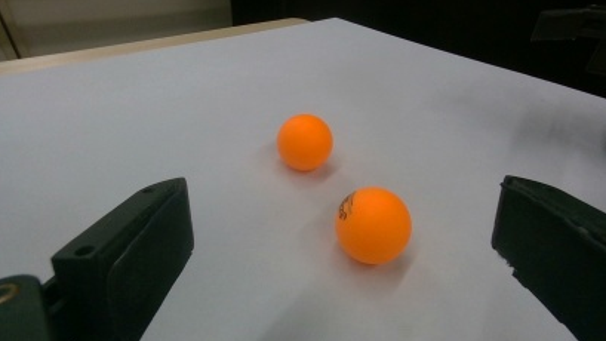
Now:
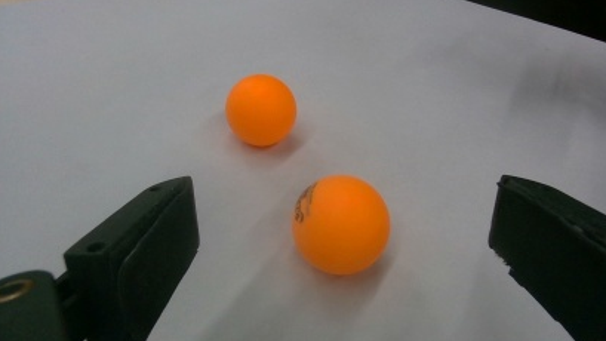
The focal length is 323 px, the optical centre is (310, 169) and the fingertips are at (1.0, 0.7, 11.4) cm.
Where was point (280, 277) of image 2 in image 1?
[323, 268]
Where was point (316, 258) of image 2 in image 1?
[355, 248]
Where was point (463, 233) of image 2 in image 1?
[472, 242]
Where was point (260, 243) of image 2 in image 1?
[306, 242]
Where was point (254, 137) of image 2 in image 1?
[299, 162]
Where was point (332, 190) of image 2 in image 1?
[368, 196]
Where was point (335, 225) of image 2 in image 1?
[371, 220]
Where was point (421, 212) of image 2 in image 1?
[436, 225]
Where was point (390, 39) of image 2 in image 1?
[407, 90]
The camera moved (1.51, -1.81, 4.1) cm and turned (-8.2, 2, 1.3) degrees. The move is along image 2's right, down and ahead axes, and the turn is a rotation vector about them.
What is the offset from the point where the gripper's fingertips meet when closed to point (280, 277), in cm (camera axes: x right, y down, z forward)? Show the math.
In image 1: (323, 268)
Lens distortion: small
Corrected for the turn = (323, 268) rotated by (8.2, -2, -1.3) degrees = (313, 219)
Parallax in y = 219 - 277 = -58 px
Pixels from centre = 219 - 169 = 50 px
Depth = (focal length * move down - pixels from centre * move ahead) / parallax = (323 * (-1.81) - 50 * 4.1) / (-58) = (-584.63 - 205) / (-58) = -789.63 / (-58) = 13.6 cm
Right of the camera = (x - centre x) * depth / focal length = (280 - 310) * 13.6 / 323 = -1.3 cm
Down from the camera = (y - centre y) * depth / focal length = (277 - 169) * 13.6 / 323 = 4.5 cm
From the fingertips = (right, down, depth) - fingertips = (-1.3, 4.5, 13.6) - (1.0, 0.7, 11.4) = (-2.3, 3.8, 2.2) cm
Is that point where the fingertips would close? no
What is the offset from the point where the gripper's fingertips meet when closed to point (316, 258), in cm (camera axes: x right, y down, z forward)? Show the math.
In image 1: (355, 248)
Lens distortion: small
Corrected for the turn = (355, 248) rotated by (8.2, -2, -1.3) degrees = (344, 199)
Parallax in y = 199 - 258 = -59 px
Pixels from centre = 199 - 169 = 30 px
Depth = (focal length * move down - pixels from centre * move ahead) / parallax = (323 * (-1.81) - 30 * 4.1) / (-59) = (-584.63 - 123) / (-59) = -707.63 / (-59) = 12.0 cm
Right of the camera = (x - centre x) * depth / focal length = (316 - 310) * 12.0 / 323 = 0.2 cm
Down from the camera = (y - centre y) * depth / focal length = (258 - 169) * 12.0 / 323 = 3.3 cm
From the fingertips = (right, down, depth) - fingertips = (0.2, 3.3, 12.0) - (1.0, 0.7, 11.4) = (-0.8, 2.6, 0.6) cm
Is that point where the fingertips would close? no
